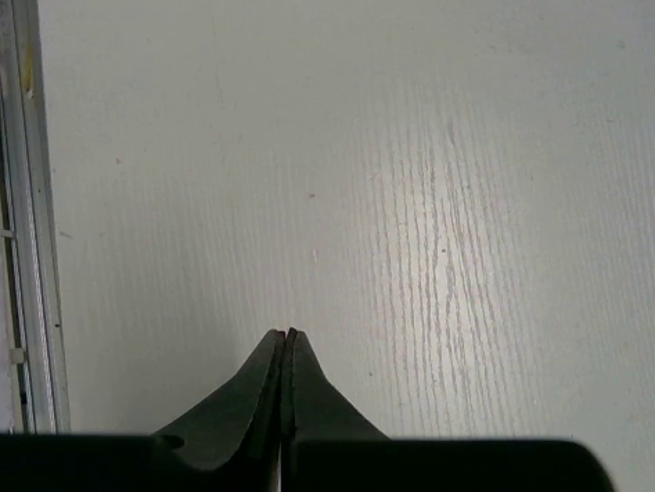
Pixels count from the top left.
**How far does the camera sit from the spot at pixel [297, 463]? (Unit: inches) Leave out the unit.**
1.3

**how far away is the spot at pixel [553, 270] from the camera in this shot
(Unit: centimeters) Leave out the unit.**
27.3

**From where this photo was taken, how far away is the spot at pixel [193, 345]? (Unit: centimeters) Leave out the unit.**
26.5

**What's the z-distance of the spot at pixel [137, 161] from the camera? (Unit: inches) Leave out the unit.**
11.0

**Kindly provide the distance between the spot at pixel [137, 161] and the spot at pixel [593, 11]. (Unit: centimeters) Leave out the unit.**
25.0

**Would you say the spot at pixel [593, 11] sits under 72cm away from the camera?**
yes

